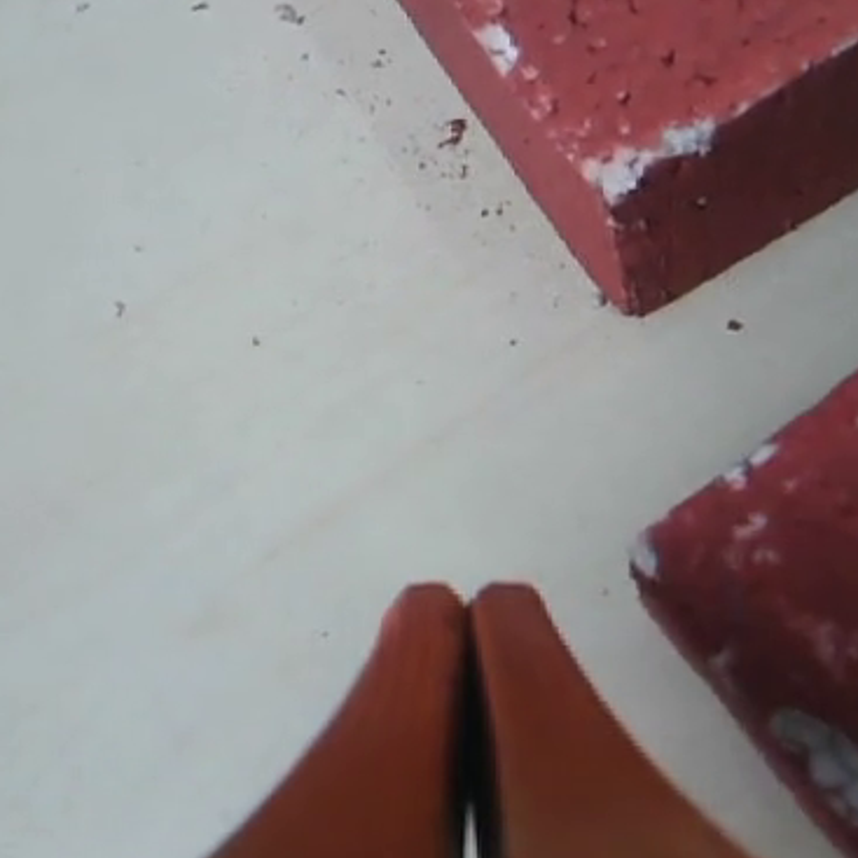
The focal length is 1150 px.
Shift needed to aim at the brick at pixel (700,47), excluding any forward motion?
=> right 31 millimetres, then up 58 millimetres
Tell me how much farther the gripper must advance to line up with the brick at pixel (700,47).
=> about 58 millimetres
